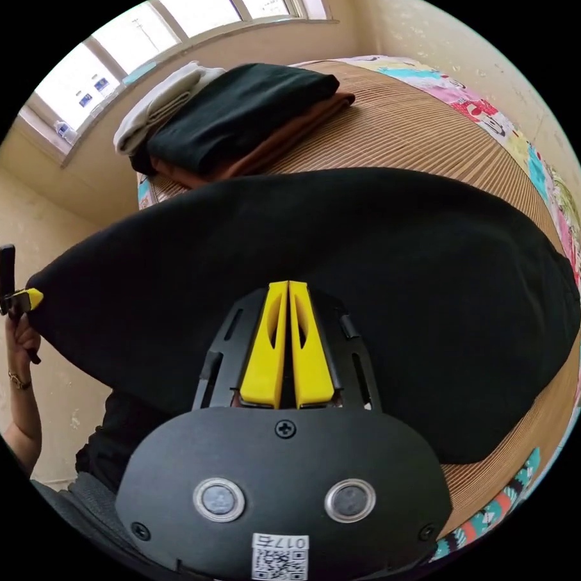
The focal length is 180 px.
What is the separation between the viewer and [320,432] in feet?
0.14

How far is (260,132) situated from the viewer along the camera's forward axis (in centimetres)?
19.8

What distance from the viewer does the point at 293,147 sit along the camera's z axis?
230mm

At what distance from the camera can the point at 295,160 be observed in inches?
8.73

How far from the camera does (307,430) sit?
43mm

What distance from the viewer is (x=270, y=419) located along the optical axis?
0.04 metres

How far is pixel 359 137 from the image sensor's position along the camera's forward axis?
208mm

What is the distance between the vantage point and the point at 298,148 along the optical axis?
0.23 metres
